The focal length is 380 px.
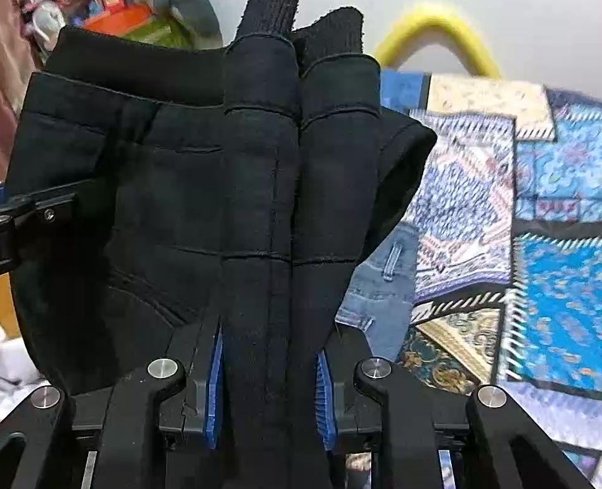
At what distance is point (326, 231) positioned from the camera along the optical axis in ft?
0.313

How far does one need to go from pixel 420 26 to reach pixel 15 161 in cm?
125.8

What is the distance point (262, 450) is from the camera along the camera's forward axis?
82mm

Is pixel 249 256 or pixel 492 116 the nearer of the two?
pixel 249 256

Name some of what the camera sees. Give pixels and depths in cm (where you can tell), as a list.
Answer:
- patchwork quilt (579, 226): 38.6 cm
- pants (163, 189)

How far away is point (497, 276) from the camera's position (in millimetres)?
335

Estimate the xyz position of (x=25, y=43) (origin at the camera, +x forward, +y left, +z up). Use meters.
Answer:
(1.164, 1.179, 0.844)

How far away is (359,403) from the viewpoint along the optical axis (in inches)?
2.98

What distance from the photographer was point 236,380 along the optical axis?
0.084 m

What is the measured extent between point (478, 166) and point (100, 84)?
475 mm

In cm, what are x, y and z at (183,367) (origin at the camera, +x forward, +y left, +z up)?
(8.0, 2.6, -2.8)

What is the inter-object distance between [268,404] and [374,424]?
0.085ft

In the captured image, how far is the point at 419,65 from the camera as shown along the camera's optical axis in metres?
1.181

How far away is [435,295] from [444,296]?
1.1 cm

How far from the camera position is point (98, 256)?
17.3cm

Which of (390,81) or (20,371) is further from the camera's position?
(390,81)

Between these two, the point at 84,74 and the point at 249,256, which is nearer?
the point at 249,256

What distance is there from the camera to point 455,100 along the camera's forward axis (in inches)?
20.37
